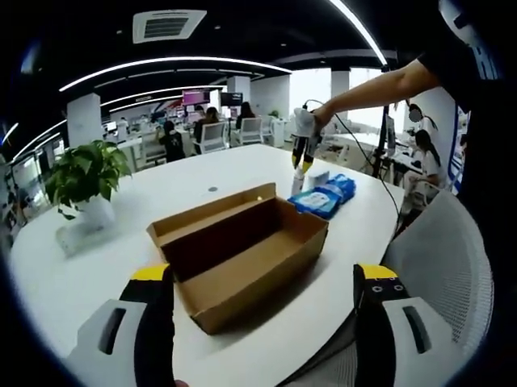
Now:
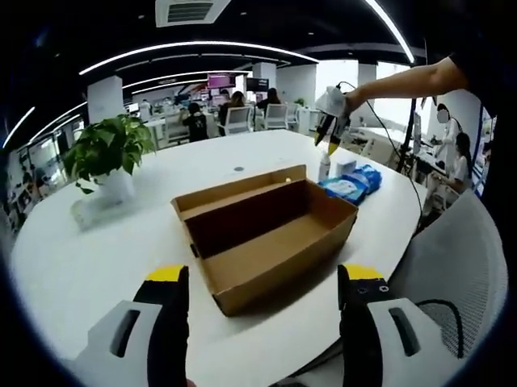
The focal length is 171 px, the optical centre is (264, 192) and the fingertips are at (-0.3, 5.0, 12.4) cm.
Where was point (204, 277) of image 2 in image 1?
[182, 300]
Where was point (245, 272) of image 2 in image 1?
[221, 292]
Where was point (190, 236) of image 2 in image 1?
[167, 262]
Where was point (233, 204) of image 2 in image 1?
[208, 227]
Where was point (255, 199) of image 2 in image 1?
[228, 220]
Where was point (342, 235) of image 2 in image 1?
[315, 248]
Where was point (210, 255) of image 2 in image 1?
[187, 278]
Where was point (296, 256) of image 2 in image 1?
[270, 273]
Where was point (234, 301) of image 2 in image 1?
[214, 320]
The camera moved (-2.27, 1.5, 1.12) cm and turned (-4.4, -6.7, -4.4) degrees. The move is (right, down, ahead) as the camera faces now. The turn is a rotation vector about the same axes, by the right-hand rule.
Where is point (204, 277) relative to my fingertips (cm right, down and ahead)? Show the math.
Same point in image 1: (182, 300)
Lens distortion: too large to triangulate
Estimated depth ≈ 18.7 cm
Right of the camera ≈ -7.5 cm
Down from the camera ≈ 10.7 cm
Offset = (right, down, depth) - fingertips = (-7.5, 10.7, 18.7) - (-0.3, 5.0, 12.4) = (-7.2, 5.7, 6.3) cm
Between the fingers? no
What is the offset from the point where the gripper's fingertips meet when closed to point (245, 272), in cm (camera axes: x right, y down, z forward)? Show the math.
Same point in image 1: (221, 292)
Lens distortion: too large to triangulate
Estimated depth ≈ 28.0 cm
Right of the camera ≈ -3.4 cm
Down from the camera ≈ 14.3 cm
Offset = (right, down, depth) - fingertips = (-3.4, 14.3, 28.0) - (-0.3, 5.0, 12.4) = (-3.1, 9.3, 15.6) cm
Between the fingers? no
